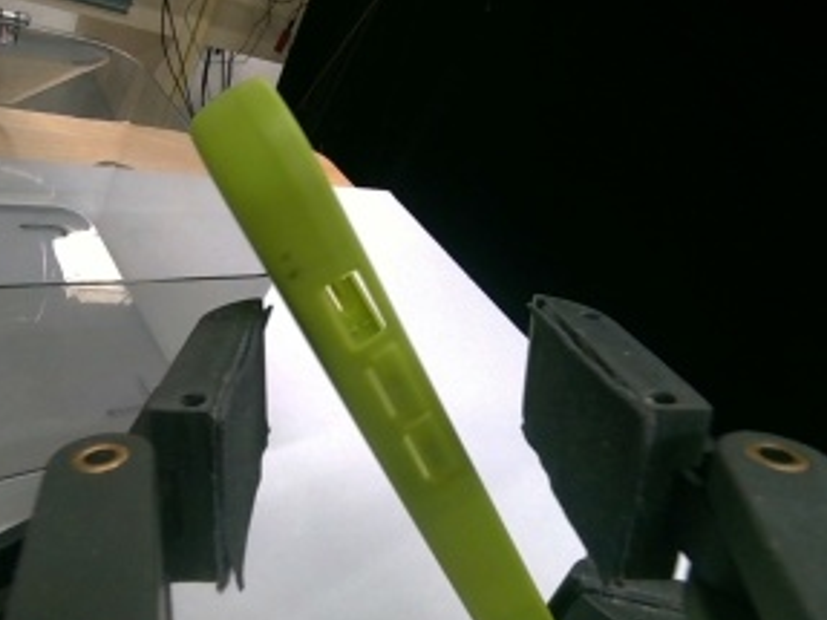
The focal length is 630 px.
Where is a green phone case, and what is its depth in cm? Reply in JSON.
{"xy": [252, 142], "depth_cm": 10.1}
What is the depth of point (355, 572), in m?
0.267
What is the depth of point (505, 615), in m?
0.120
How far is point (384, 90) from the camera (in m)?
1.477
